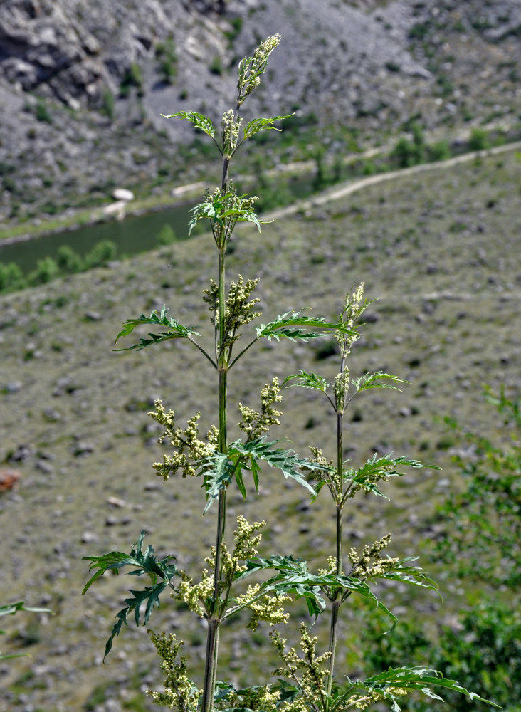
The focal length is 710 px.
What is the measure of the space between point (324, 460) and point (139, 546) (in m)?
0.69

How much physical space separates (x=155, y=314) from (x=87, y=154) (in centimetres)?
8092

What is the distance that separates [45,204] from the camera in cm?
7006

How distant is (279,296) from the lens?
28266mm

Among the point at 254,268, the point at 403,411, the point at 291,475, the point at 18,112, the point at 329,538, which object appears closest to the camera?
the point at 291,475

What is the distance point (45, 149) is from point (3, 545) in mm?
67694

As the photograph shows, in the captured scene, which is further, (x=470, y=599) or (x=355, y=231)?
(x=355, y=231)

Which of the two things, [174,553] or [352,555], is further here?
[174,553]

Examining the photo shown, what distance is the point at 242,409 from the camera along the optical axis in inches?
85.0

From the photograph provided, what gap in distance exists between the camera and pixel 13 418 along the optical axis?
22.7 metres

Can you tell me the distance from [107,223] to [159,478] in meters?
48.5

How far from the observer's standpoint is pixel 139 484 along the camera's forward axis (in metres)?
18.6

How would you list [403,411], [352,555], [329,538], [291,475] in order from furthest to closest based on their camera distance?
[403,411]
[329,538]
[352,555]
[291,475]

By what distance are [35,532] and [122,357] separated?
9468mm

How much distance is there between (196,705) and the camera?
222 cm

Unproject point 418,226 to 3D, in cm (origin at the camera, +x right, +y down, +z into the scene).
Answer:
(725, -597, 3269)

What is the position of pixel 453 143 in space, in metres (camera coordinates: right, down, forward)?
(19.48, -21.41, 71.62)

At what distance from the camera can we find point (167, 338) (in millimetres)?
2373

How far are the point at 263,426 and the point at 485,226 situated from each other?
3097 cm

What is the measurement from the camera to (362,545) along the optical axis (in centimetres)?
1445

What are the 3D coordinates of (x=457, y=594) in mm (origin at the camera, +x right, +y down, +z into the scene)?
(3661, 4442, 13219)

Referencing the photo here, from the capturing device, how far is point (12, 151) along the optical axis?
7588 centimetres
